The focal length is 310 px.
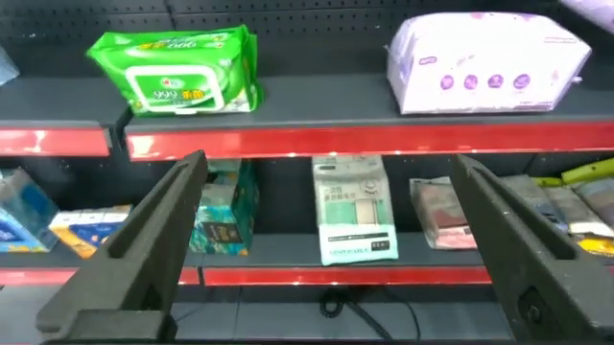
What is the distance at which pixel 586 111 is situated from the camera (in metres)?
0.417

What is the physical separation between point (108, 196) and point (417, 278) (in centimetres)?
81.1

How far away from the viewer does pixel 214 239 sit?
2.218 ft

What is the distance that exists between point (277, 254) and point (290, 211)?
0.127 meters

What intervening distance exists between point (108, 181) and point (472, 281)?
91.8 centimetres

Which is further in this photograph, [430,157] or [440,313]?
[440,313]

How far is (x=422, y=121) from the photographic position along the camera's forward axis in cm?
42.0

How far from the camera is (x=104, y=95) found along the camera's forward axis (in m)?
0.477

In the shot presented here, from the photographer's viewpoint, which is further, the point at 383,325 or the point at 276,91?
the point at 383,325

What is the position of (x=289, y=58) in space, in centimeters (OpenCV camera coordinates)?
(-3.1, -21.5, 57.2)

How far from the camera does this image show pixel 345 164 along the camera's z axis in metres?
0.764

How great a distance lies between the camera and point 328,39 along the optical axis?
0.620 m

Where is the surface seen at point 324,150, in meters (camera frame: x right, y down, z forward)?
(0.025, -0.036, 0.437)

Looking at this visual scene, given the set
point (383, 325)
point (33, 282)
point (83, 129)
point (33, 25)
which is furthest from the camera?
point (383, 325)

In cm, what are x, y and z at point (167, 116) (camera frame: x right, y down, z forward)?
(-19.9, -8.7, 44.8)

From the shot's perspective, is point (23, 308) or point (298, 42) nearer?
point (298, 42)

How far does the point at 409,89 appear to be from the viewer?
0.403 metres

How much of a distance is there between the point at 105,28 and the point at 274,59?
35.0cm

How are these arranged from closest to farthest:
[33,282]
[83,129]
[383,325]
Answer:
[83,129]
[33,282]
[383,325]

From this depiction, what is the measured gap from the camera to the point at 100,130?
0.419 m

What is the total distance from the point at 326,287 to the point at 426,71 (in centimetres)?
79.5

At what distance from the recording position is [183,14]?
600 millimetres

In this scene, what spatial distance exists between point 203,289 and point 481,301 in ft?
2.953
